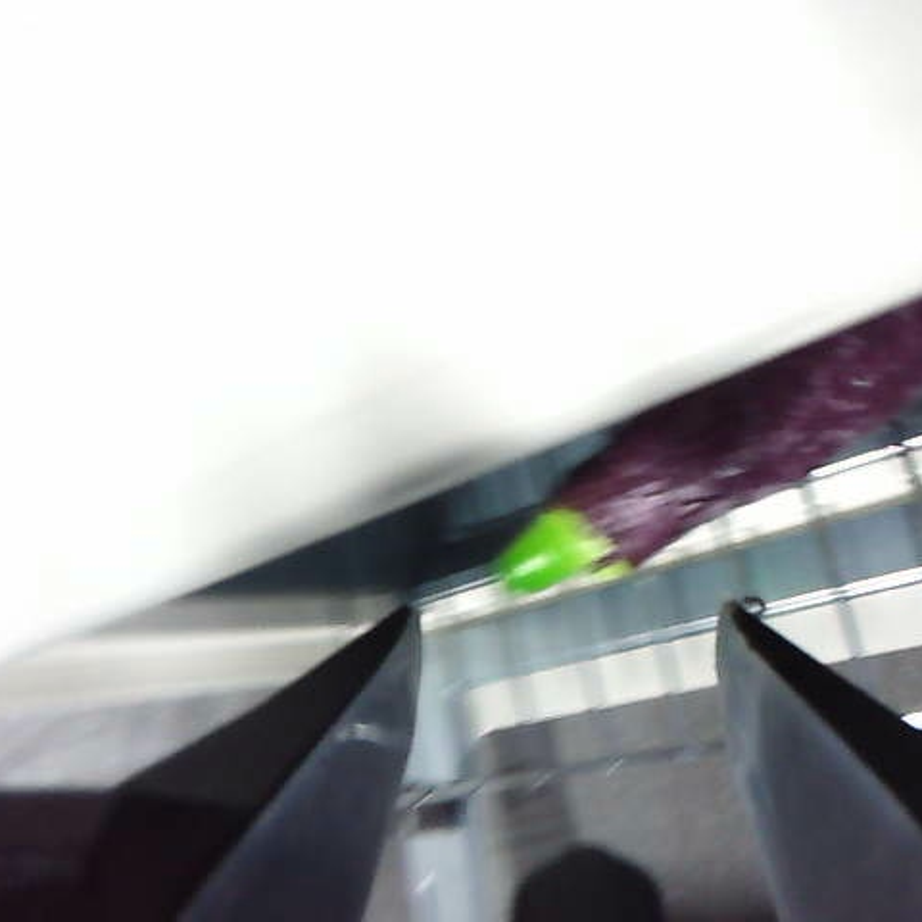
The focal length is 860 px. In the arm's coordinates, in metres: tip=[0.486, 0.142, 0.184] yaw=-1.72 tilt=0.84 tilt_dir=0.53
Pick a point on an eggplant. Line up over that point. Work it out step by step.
Eggplant: at (811, 413)
Going straight down, the gripper lands at: (878, 655)
Offset right in the picture ~ 0.023 m, ignoring height (the point only appears left of the landing spot because of the viewpoint)
Offset up in the picture ~ 0.042 m
Picture right, in the arm's axes = (cos(yaw), sin(yaw)) = (cos(-1.72), sin(-1.72)) = (-0.149, -0.989)
Picture up, in the arm's axes = (-sin(yaw), cos(yaw)) = (0.989, -0.149)
Move = offset right * picture right + offset up * picture up = 0.023 * (-0.149, -0.989) + 0.042 * (0.989, -0.149) = (0.038, -0.029) m
Goal = tip + move = (0.486, 0.142) + (0.038, -0.029) = (0.524, 0.113) m
Distance to move = sqrt(0.038**2 + (-0.029)**2) = 0.048 m
Lined up before moving (within 0.02 m)? 0.048 >= 0.02, so no
